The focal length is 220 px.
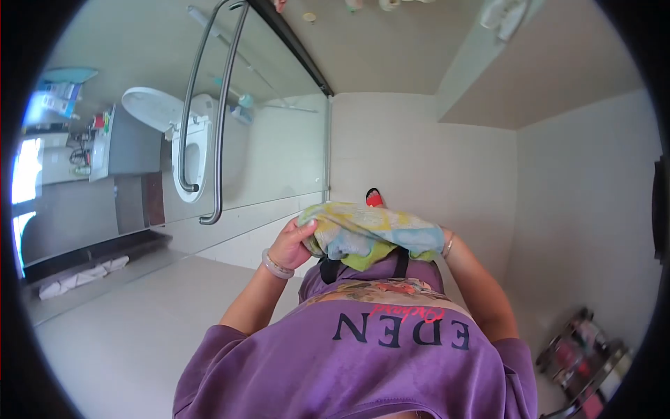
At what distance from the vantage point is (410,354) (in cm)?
14.9

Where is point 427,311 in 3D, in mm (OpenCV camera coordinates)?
(87, 102, 186)

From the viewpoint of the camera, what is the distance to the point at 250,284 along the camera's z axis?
13.36 inches

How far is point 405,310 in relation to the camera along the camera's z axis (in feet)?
0.622

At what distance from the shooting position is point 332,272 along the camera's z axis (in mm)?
386

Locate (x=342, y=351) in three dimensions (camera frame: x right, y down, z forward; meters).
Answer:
(0.002, 0.120, 0.153)

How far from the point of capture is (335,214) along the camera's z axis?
343 millimetres

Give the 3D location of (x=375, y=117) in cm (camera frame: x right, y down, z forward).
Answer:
(19.6, -51.6, 111.9)

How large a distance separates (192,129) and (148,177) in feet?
3.685

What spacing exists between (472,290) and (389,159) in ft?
3.085

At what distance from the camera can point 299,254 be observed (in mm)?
354

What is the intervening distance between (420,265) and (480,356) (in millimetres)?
252

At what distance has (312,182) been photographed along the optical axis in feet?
4.010

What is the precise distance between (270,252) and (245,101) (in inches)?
42.75

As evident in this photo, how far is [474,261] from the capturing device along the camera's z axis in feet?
1.090

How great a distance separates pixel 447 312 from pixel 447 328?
2.1cm

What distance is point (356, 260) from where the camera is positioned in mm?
349
